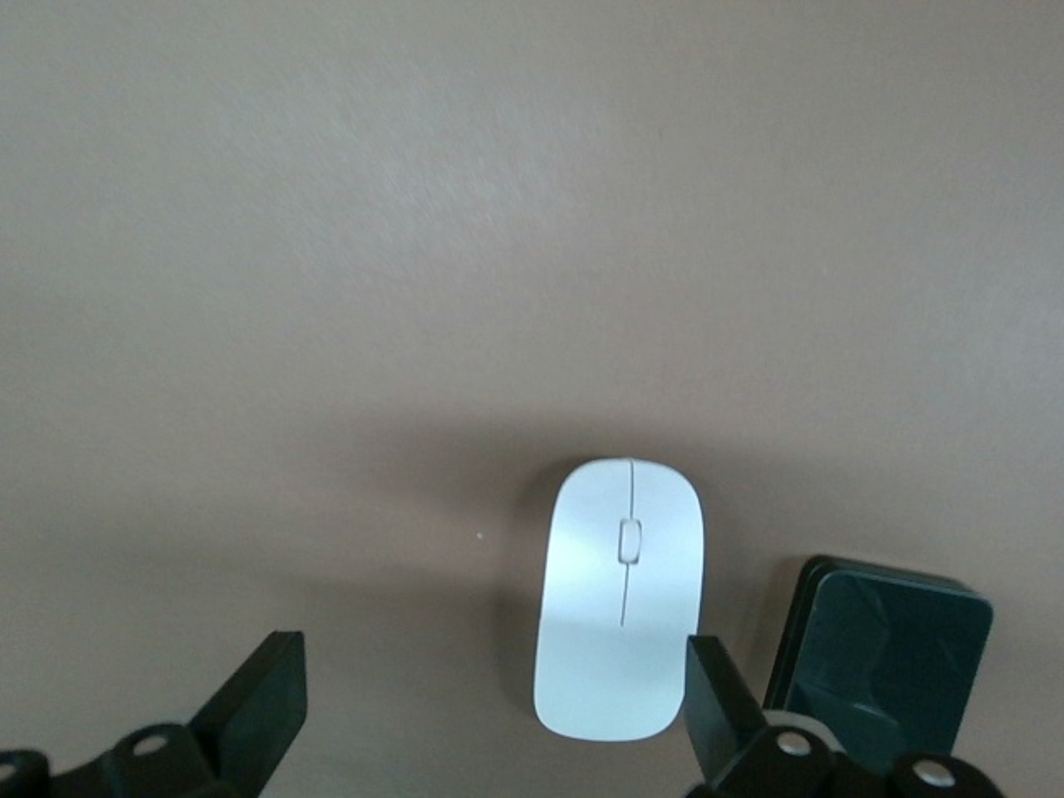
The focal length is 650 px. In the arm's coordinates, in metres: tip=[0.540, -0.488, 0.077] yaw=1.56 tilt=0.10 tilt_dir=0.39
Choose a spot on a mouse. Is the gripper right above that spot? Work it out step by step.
Mouse: pixel (625, 547)
Where the gripper would land: (502, 523)
Gap right in the picture: about 0.045 m
Gap up in the picture: about -0.004 m
Picture right, in the arm's axes = (cos(yaw), sin(yaw)) = (cos(1.56), sin(1.56)) = (0.011, 1.000)
Picture up, in the arm's axes = (-sin(yaw), cos(yaw)) = (-1.000, 0.011)
Move = gap right * picture right + gap up * picture up = 0.045 * (0.011, 1.000) + (-0.004) * (-1.000, 0.011) = (0.004, 0.045) m
Target = tip + move = (0.540, -0.488) + (0.004, 0.045) = (0.544, -0.443) m
Distance to move = sqrt(0.004^2 + 0.045^2) = 0.045 m
Lined up (within 0.02 m)? 0.045 >= 0.02, so no
